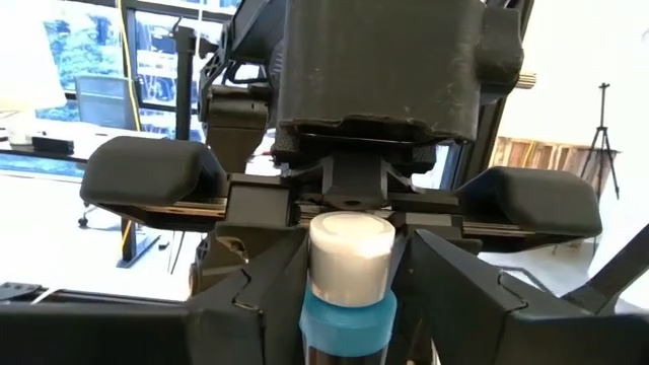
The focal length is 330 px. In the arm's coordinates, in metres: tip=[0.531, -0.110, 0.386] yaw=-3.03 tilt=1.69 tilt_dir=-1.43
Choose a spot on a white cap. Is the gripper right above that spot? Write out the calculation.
White cap: at (352, 234)
Where the gripper would land: (357, 242)
Gap right in the picture ≈ -0.003 m
Gap up in the picture ≈ -0.010 m (measured in the arm's xy plane; from this camera angle, the point appears above the landing spot)
Picture right, in the arm's axes = (cos(yaw), sin(yaw)) = (cos(-3.03), sin(-3.03)) = (-0.994, -0.111)
Picture up, in the arm's axes = (-sin(yaw), cos(yaw)) = (0.111, -0.994)
Move = gap right × picture right + gap up × picture up = -0.003 × (-0.994, -0.111) + (-0.010) × (0.111, -0.994) = (0.002, 0.010) m
New position = tip + move = (0.531, -0.110) + (0.002, 0.010) = (0.533, -0.100) m
Length of the move = √(0.002² + 0.010²) = 0.010 m
Lined up (within 0.02 m)? 0.010 < 0.02, so yes
